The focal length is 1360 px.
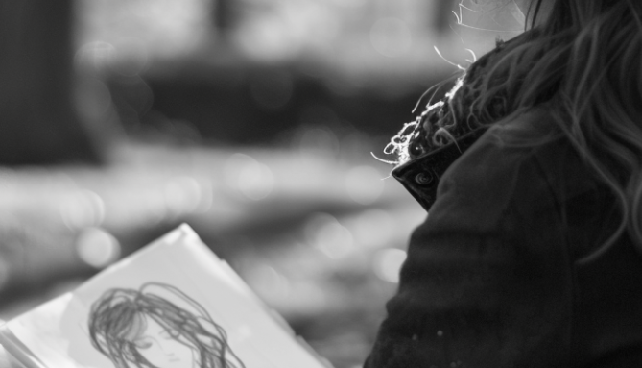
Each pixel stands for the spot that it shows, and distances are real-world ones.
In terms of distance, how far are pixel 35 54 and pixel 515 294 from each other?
956cm

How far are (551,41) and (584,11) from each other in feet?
0.17

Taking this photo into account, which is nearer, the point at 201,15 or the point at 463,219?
the point at 463,219

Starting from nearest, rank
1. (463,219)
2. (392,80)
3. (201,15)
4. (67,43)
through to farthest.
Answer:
(463,219) < (67,43) < (392,80) < (201,15)

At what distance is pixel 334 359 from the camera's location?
19.6 feet

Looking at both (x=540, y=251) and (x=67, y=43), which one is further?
(x=67, y=43)

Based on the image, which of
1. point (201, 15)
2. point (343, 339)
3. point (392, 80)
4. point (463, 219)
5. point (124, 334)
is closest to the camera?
point (463, 219)

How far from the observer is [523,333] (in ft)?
4.66

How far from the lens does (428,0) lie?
42433 millimetres

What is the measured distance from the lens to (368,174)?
14.2m

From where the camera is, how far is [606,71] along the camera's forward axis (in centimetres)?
149

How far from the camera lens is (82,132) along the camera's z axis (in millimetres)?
10860

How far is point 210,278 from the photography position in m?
2.30

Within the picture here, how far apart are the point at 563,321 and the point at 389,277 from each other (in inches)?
259

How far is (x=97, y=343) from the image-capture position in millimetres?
2077

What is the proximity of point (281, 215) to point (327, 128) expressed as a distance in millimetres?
9090

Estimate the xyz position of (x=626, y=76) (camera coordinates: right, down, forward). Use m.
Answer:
(0.33, -0.12, 1.49)

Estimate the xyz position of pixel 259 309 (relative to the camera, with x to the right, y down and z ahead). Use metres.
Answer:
(-0.10, 0.21, 2.32)

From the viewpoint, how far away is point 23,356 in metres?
1.94

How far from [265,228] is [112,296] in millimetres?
7310

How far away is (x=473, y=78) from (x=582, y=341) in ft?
1.15

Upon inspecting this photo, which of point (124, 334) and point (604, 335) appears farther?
point (124, 334)

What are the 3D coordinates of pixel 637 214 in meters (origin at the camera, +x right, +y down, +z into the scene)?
(0.33, 0.03, 1.44)
